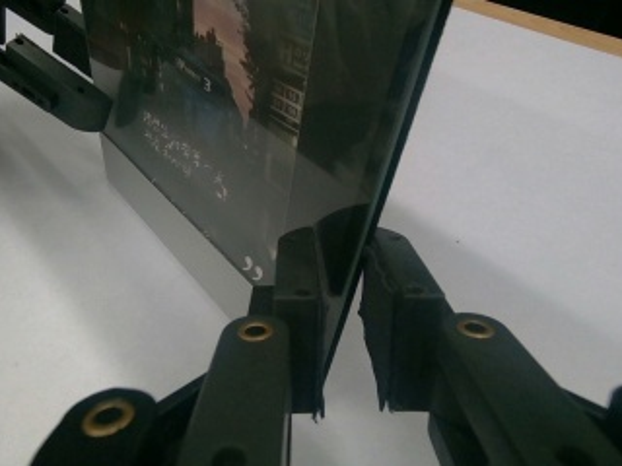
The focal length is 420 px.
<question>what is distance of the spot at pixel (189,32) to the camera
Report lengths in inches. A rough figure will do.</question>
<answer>about 4 in</answer>
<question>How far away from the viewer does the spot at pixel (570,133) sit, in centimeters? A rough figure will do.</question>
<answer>about 26 cm</answer>
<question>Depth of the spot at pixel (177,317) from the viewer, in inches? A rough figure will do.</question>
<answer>about 6 in</answer>
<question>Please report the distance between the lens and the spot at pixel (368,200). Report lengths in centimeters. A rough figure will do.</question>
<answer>about 8 cm</answer>
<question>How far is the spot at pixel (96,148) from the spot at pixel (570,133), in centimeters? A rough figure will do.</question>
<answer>about 28 cm</answer>
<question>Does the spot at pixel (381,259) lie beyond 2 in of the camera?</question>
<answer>yes</answer>
